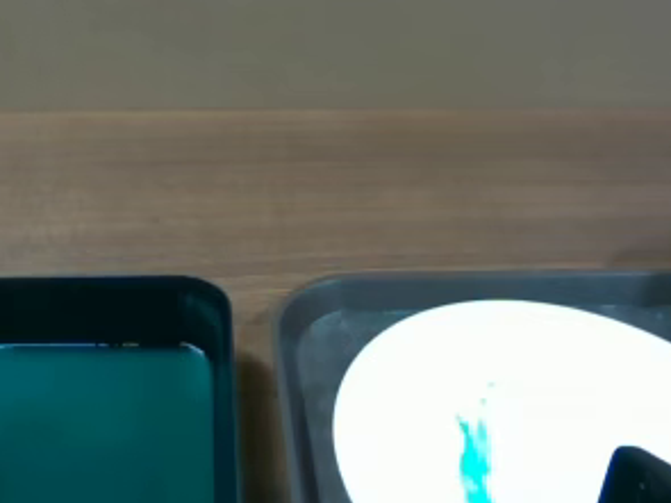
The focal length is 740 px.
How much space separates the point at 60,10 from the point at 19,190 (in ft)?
0.513

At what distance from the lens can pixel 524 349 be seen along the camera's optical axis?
362 millimetres

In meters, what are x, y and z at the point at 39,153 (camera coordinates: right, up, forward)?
(-0.217, 0.072, 0.516)

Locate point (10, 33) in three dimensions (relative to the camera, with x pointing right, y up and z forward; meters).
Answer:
(-0.252, 0.170, 0.540)

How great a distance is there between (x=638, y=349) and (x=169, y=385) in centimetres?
21.4

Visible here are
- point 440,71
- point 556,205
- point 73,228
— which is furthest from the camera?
point 440,71

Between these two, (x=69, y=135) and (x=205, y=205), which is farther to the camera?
(x=69, y=135)

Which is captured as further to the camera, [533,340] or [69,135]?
[69,135]

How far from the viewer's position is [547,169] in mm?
560

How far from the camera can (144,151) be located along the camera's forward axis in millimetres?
532

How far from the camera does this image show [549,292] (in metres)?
0.414

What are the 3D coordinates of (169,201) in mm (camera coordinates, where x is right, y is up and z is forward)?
(-110, 33, 476)

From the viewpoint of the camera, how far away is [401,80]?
0.618 metres

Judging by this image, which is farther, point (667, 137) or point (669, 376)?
point (667, 137)

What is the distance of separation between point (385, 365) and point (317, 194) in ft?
0.627

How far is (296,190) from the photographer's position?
0.505m

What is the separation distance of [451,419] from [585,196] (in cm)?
25.4

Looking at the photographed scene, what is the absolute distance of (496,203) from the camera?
51.2cm

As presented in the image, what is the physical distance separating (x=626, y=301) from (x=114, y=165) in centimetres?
33.7

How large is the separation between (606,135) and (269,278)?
0.339m

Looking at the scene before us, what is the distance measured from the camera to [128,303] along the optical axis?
339mm

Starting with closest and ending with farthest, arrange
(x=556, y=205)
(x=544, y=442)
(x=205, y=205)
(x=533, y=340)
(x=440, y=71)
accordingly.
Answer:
(x=544, y=442)
(x=533, y=340)
(x=205, y=205)
(x=556, y=205)
(x=440, y=71)

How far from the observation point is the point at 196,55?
57.5 cm
